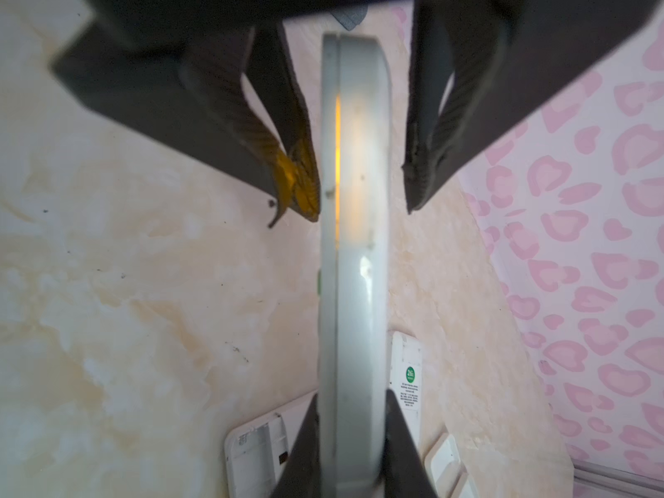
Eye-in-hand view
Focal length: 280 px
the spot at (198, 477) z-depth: 17.7 centimeters
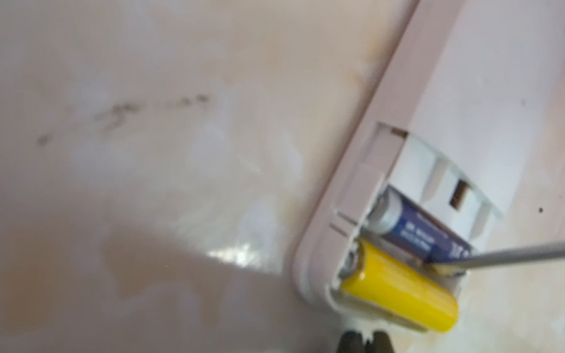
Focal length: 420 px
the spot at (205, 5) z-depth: 6.4 centimeters
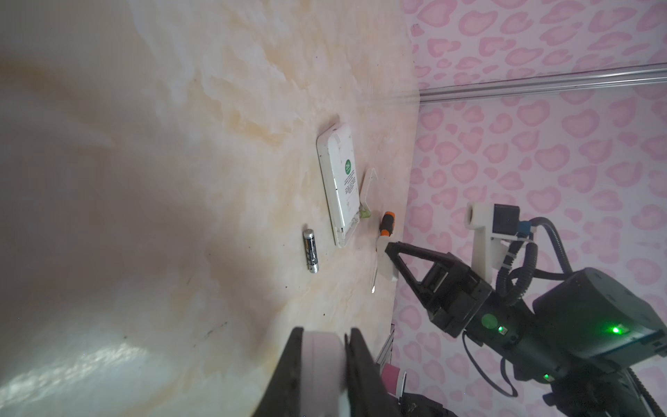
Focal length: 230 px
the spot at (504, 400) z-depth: 65.2 centimeters
